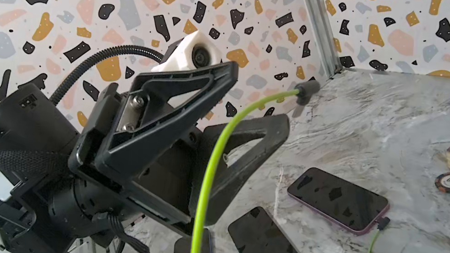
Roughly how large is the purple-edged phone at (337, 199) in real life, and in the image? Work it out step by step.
True size ≈ 14.4 cm
Opposite edges: (297, 179), (379, 220)
Apparent size = √((379 − 297)² + (220 − 179)²) = 92 px
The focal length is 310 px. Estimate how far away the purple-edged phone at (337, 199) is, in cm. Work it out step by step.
Distance = focal length × true size / apparent size = 310 × 14.4 / 92 = 48.5 cm
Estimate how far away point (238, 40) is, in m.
0.783
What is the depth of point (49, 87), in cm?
66.0
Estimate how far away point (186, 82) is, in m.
0.174
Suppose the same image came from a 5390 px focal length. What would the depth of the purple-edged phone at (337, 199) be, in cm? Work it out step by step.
Distance = focal length × true size / apparent size = 5390 × 14.4 / 92 = 843.7 cm
